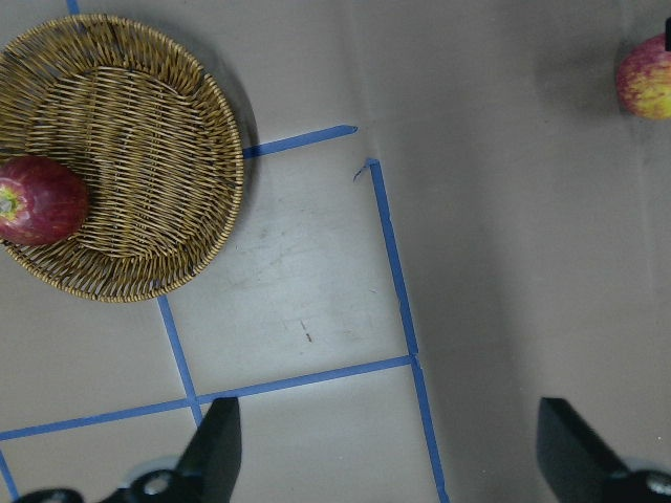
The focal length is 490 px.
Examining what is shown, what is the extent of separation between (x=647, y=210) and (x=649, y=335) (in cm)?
12.6

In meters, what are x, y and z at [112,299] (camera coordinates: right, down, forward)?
(-0.213, 0.044, 0.450)

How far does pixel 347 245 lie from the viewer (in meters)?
0.471

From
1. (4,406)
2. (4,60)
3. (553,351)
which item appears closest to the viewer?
(4,60)

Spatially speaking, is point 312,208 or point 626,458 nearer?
point 312,208

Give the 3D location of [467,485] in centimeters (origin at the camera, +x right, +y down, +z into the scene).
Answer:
(13.0, 24.9, 51.9)

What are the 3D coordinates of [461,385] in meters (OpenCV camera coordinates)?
(0.119, 0.135, 0.496)

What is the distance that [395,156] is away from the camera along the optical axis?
1.480ft

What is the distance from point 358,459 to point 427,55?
0.408 m

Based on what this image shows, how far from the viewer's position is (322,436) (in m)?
0.516

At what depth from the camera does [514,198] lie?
45.5 cm

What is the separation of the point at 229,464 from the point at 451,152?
377 mm

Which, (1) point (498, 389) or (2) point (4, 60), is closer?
(2) point (4, 60)

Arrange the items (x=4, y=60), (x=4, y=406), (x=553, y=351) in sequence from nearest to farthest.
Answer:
1. (x=4, y=60)
2. (x=553, y=351)
3. (x=4, y=406)

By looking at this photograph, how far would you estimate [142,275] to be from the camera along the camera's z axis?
468 mm

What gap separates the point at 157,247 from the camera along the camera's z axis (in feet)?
1.562

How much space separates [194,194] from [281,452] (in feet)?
0.934

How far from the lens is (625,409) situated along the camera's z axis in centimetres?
49.5

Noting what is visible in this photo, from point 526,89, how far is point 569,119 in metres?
0.048

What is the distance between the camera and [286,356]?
49.9 centimetres

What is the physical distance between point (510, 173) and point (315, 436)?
33.0 cm

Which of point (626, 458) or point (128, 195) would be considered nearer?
point (128, 195)

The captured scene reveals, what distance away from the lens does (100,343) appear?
50.6 centimetres
